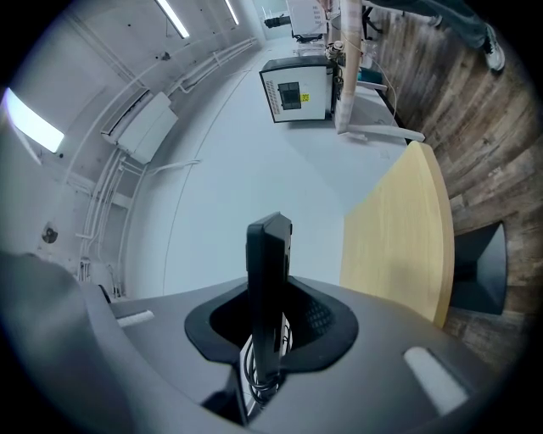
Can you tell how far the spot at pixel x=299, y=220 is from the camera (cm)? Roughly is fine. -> I'd estimate 42 centimeters.
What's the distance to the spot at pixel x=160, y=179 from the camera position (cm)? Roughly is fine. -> 57 centimeters or so.
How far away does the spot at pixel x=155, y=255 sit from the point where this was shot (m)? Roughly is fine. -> Its depth is about 0.52 meters.
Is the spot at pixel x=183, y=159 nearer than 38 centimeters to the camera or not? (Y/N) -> N.
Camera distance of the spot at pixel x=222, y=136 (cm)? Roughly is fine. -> 54 centimeters, roughly.
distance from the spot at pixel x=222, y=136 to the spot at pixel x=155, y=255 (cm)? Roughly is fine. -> They're about 71 centimeters apart.
